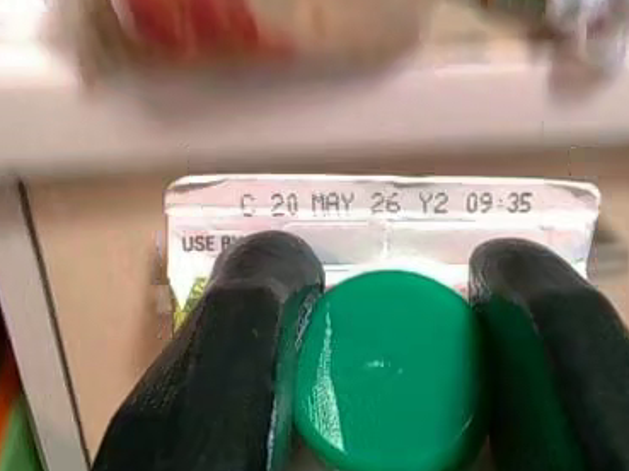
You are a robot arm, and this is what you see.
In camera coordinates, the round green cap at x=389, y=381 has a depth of 0.086 meters.
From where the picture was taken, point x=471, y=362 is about 0.087 meters away.
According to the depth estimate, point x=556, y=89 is 0.253 meters from the camera.
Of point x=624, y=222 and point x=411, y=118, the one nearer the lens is point x=411, y=118.
